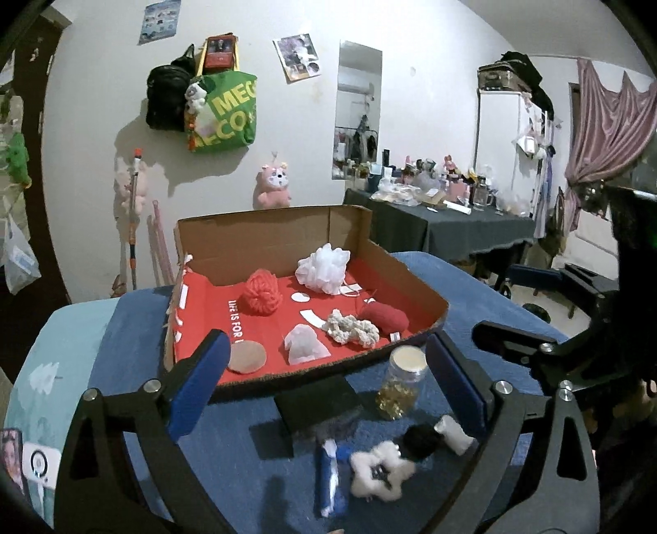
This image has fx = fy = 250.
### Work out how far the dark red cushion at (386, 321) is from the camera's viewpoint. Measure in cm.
roughly 35.0 centimeters

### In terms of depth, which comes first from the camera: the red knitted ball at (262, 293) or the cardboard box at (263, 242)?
the red knitted ball

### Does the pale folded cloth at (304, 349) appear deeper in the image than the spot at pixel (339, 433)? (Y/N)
Y

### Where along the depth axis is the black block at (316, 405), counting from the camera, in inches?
roughly 7.2 inches

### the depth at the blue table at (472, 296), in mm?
roughly 462 millimeters

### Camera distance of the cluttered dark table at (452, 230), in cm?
roughly 95.9 centimeters

